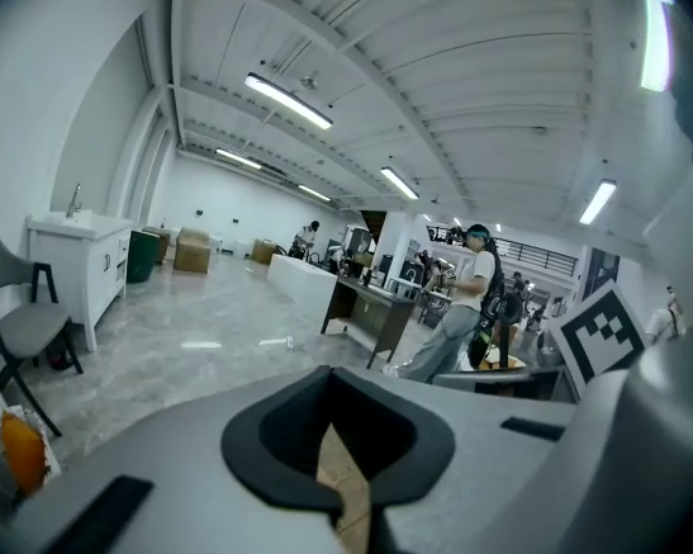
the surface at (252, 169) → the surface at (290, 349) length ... 4795 millimeters
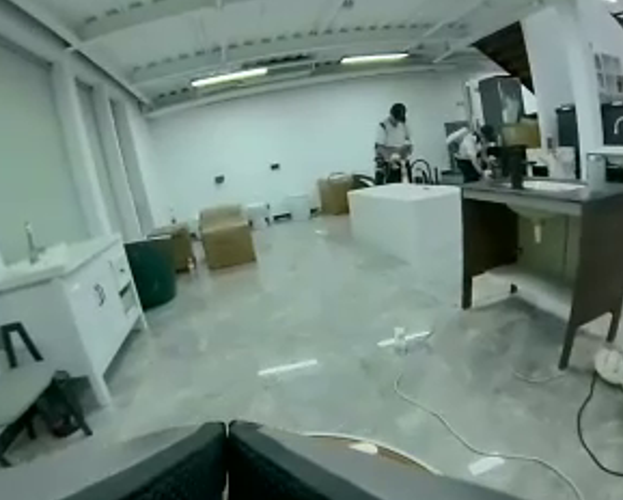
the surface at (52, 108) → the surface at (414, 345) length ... 3515 millimeters
